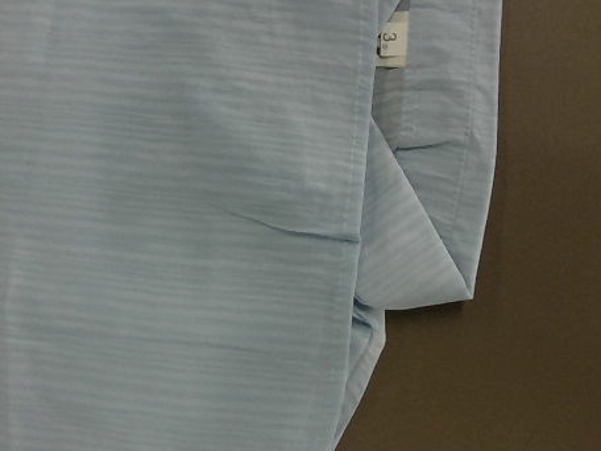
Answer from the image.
the point at (266, 160) depth (from camera): 27.3 cm
camera-to-point at (584, 416) distance: 25.7 cm
range to the point at (314, 224): 27.1 cm
